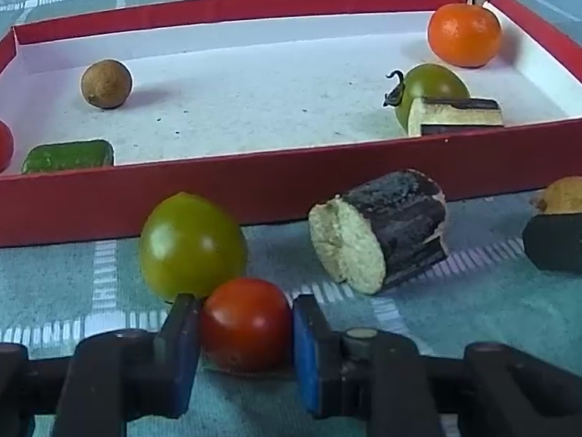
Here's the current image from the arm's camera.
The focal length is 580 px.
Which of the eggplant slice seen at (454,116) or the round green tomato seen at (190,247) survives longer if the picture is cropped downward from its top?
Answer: the round green tomato
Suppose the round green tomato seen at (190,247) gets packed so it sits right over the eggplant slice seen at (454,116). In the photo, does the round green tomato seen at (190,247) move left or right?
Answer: right
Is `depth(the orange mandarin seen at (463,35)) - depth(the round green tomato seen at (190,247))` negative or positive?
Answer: positive
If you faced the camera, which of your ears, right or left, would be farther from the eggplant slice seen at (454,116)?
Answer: right
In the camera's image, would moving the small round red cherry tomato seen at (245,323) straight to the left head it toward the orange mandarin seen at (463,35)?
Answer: no
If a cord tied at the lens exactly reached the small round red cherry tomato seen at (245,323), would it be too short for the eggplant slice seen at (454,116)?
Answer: yes
